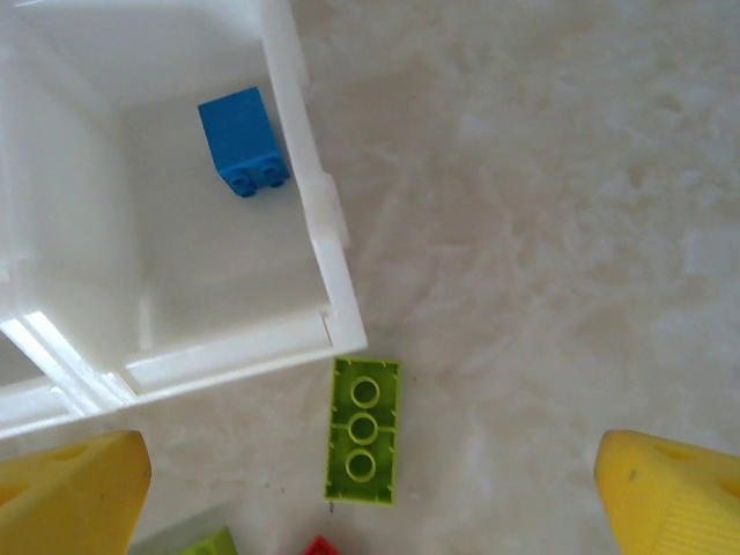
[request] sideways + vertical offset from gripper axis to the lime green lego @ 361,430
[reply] Left: 0.4 cm, then down: 8.0 cm
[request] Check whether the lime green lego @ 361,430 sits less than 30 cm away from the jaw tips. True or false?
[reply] True
